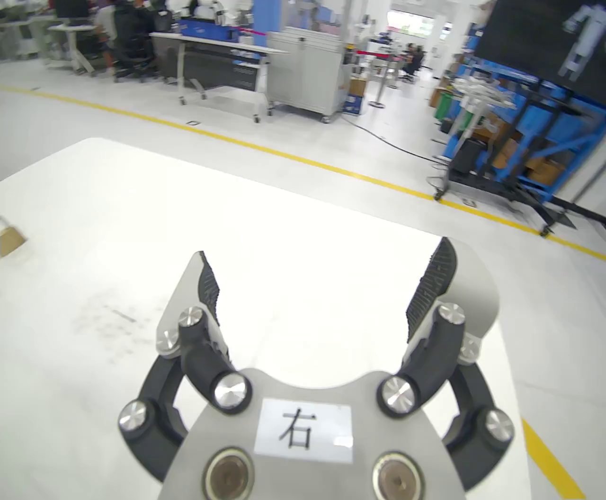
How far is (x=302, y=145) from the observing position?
248.3 centimetres

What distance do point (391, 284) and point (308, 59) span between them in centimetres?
314.3

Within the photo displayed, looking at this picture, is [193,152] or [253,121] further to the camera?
[253,121]

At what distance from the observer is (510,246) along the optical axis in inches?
69.22

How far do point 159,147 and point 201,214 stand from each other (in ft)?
6.99

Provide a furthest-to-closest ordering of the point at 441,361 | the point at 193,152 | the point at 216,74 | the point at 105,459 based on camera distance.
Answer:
the point at 216,74 → the point at 193,152 → the point at 105,459 → the point at 441,361

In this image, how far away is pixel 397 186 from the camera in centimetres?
216.6

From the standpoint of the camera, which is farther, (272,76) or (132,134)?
(272,76)

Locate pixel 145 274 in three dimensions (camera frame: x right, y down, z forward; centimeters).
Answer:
(-23.2, 5.1, 31.1)

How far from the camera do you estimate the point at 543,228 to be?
195.8cm

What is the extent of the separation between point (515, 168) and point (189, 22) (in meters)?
3.72

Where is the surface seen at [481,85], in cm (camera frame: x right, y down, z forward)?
(156.2, -138.7, 197.5)

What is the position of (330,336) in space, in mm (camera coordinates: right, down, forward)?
(29, 128, 298)

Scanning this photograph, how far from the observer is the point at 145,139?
80.94 inches

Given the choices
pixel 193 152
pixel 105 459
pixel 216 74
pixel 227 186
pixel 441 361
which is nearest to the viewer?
pixel 441 361

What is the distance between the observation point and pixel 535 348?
3.790 feet

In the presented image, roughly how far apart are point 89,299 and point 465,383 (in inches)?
15.45

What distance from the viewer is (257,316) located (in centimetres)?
29.9

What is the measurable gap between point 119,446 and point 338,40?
3295mm

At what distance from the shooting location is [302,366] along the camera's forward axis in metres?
0.27

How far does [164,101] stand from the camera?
9.028ft

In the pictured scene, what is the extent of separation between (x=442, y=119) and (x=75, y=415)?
5025 mm

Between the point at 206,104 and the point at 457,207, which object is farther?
the point at 206,104
